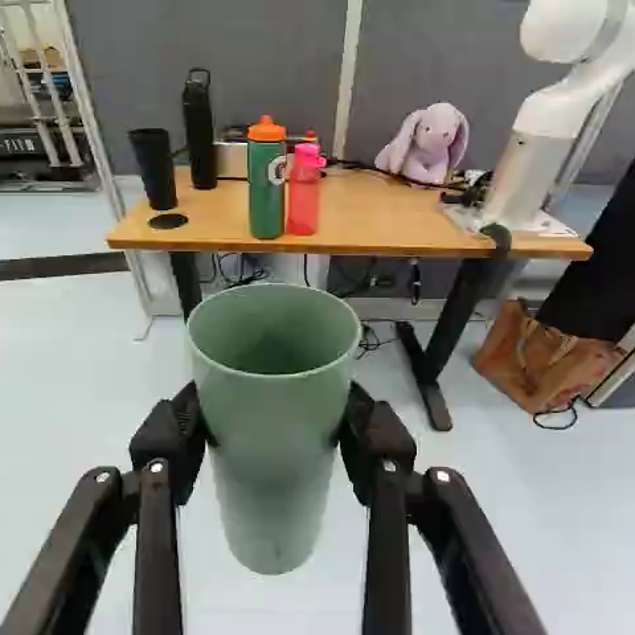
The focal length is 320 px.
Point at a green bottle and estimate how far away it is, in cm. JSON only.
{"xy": [267, 138], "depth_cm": 55.2}
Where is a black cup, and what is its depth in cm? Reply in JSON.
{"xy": [150, 142], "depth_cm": 69.0}
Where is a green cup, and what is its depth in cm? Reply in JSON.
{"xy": [273, 347], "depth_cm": 19.0}
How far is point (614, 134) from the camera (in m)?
1.029
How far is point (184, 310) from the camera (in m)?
1.053
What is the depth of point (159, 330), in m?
1.527
